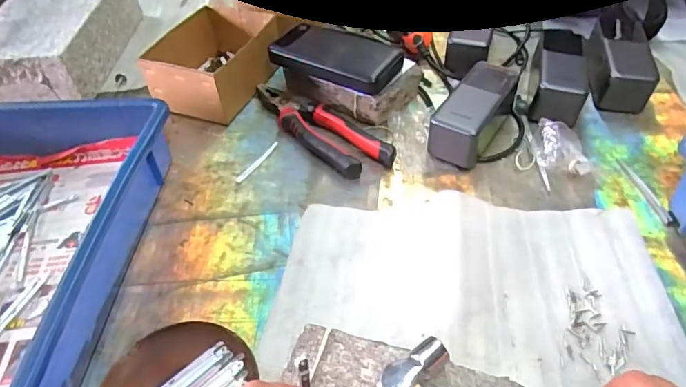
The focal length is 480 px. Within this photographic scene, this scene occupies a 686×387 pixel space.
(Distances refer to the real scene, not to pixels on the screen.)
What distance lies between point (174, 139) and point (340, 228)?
0.822 feet

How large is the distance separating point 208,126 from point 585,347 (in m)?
0.460

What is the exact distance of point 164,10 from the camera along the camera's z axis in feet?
2.538

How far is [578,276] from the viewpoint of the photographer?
1.364 ft

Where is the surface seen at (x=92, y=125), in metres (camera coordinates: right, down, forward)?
(-0.274, -0.074, 0.520)

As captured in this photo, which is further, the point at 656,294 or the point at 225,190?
the point at 225,190

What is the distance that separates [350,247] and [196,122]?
0.277 metres

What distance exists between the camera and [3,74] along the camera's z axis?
1.866 ft

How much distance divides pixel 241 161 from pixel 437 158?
21.8 cm

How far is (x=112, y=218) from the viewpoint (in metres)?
0.401

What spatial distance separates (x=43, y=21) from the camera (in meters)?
0.617

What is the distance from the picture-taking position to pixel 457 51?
616 mm

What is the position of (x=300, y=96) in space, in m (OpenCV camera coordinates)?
(-0.054, -0.124, 0.608)

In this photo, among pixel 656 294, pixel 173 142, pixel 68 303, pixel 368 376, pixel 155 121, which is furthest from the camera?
pixel 173 142

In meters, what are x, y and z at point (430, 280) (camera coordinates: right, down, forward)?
(0.074, 0.073, 0.402)

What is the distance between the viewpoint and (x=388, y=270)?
0.418 meters

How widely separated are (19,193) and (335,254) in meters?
0.342

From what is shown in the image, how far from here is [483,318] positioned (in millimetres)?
381

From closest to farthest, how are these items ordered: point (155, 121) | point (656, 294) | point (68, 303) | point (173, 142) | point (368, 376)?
1. point (368, 376)
2. point (68, 303)
3. point (656, 294)
4. point (155, 121)
5. point (173, 142)

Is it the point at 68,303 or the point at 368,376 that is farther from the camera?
the point at 68,303

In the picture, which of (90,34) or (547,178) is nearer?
(547,178)

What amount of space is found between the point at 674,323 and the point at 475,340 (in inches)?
6.36

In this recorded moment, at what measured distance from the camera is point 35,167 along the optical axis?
0.540m
